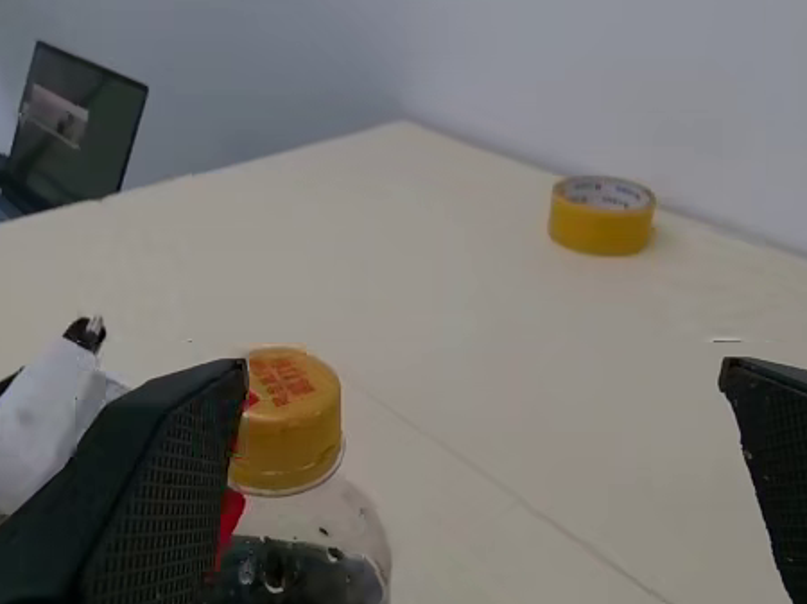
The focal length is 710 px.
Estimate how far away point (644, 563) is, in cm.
30.6
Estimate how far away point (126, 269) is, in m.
0.526
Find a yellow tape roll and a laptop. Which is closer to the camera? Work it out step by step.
Yellow tape roll: at (601, 215), depth ≈ 57.6 cm
Laptop: at (72, 115), depth ≈ 94.8 cm
Depths: 57.6 < 94.8
Closer: yellow tape roll
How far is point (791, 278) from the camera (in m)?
0.561
